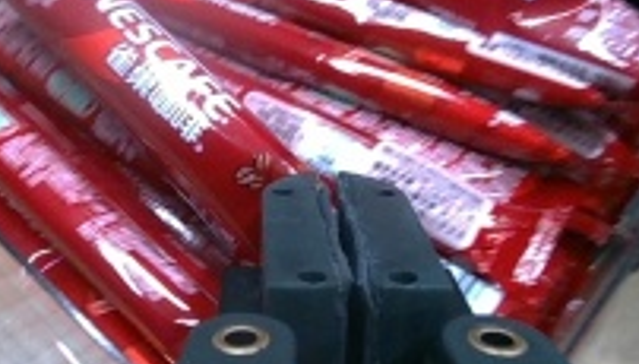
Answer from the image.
<question>Find the distance between pixel [42, 321] and the camera. (Unit: centimetres) Round it. Digits only.</question>
<answer>12</answer>
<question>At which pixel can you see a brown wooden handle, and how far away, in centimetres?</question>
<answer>Brown wooden handle not visible.</answer>
<question>ok so pixel [52, 242] and pixel [596, 55], which one is further away from the camera in this shot</question>
<answer>pixel [596, 55]</answer>
<question>Along the viewing direction, how far away is the red sachet at [143, 112], in centimetres? Round it. Digits only.</question>
<answer>12</answer>
